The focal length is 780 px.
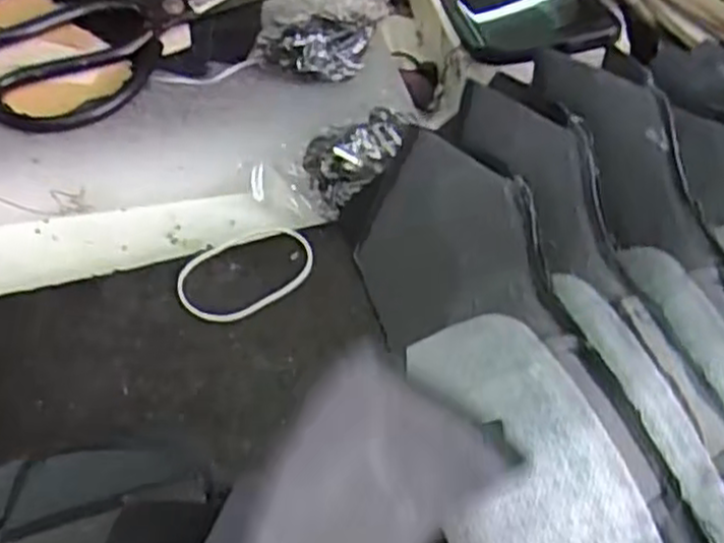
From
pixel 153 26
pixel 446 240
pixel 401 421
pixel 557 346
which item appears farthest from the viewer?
pixel 153 26

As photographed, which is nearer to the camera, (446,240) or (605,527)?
(605,527)

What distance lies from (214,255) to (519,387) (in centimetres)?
16.9

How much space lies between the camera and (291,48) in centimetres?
44.2

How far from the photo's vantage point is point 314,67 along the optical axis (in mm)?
438

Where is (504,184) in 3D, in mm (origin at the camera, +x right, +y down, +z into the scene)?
(60, -37, 331)

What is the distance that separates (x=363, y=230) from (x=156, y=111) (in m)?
0.145

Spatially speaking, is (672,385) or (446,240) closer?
(672,385)

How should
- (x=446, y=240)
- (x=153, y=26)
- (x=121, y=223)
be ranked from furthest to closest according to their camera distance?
(x=153, y=26), (x=121, y=223), (x=446, y=240)

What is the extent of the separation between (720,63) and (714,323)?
192 millimetres

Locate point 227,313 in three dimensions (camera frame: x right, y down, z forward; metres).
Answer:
(-0.059, 0.019, 0.341)

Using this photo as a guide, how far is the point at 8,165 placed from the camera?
0.396 metres

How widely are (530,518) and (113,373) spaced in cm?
17.8

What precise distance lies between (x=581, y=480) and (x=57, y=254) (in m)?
0.276

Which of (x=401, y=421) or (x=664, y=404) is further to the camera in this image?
(x=664, y=404)

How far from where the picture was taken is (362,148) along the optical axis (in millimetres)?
398

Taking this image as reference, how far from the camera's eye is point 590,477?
0.777 feet

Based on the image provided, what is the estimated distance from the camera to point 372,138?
40.3 cm

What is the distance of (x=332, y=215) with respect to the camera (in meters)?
0.383

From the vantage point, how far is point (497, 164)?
0.346m

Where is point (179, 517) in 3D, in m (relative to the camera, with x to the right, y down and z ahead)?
(-0.059, 0.079, 0.250)

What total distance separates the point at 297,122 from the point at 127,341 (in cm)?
15.5

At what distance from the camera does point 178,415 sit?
0.306 m
